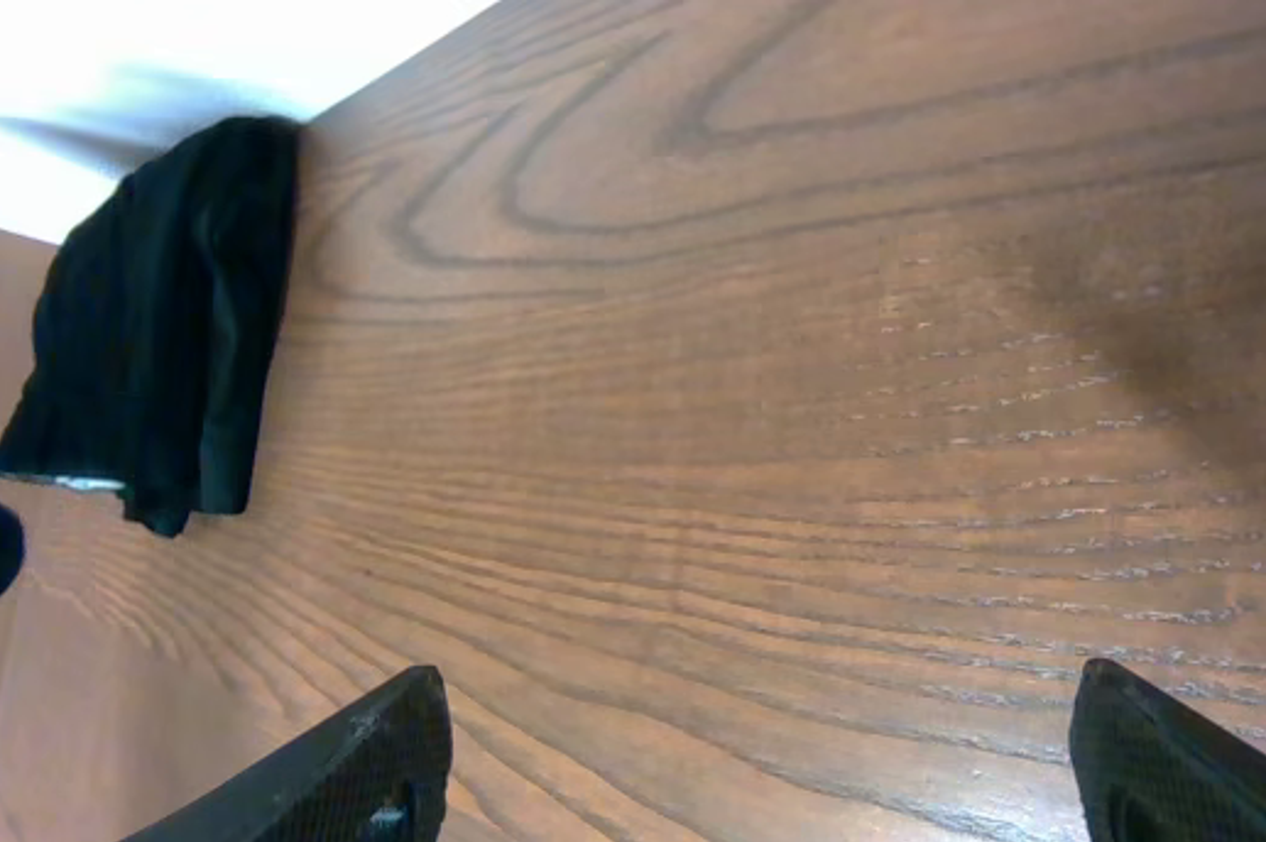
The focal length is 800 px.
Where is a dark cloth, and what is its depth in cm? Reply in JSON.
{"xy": [160, 307], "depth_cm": 48.2}
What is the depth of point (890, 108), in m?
0.220
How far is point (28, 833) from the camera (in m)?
0.658
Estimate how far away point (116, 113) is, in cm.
52.7
